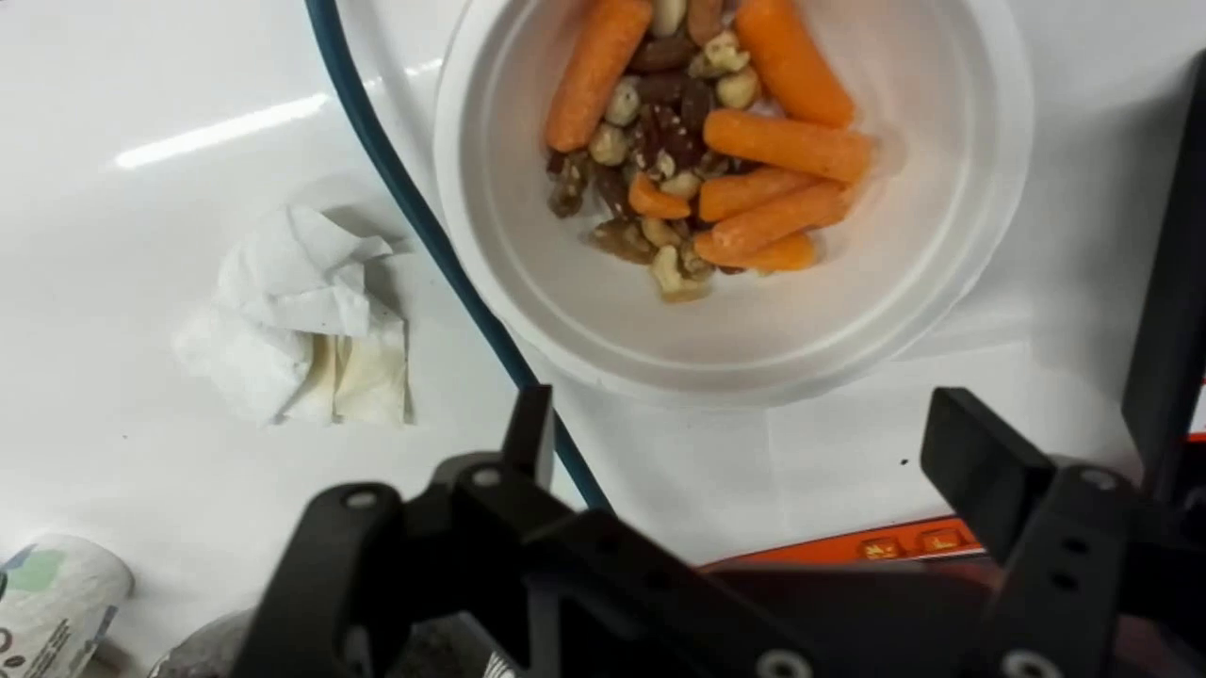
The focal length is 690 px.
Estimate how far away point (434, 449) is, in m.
0.332
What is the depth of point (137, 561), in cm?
40.8
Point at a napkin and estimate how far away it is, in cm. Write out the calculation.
Location: (295, 342)
Endpoints: (196, 312), (397, 316)
Apparent span = √((397 - 196)² + (316 - 312)²) = 201 px
Real span ≈ 8.9 cm
Depth = focal length · real span / apparent span = 690 · 8.9 / 201 = 30.6 cm
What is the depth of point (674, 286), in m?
0.242
